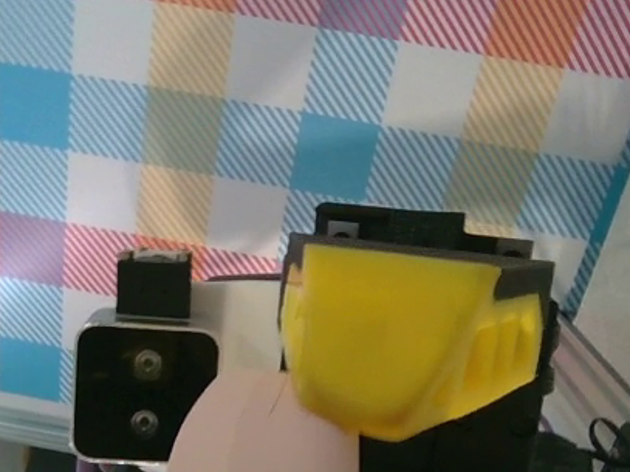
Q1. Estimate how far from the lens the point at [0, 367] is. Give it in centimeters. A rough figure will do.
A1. Roughly 78 cm.

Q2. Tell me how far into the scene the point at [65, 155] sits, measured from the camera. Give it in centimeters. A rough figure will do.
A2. Approximately 70 cm.

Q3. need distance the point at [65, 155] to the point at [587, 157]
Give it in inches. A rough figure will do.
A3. It comes to 23 in.

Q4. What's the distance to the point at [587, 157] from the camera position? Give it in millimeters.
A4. Estimated at 698 mm.

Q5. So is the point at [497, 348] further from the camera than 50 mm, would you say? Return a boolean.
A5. true

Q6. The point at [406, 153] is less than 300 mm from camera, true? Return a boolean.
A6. false

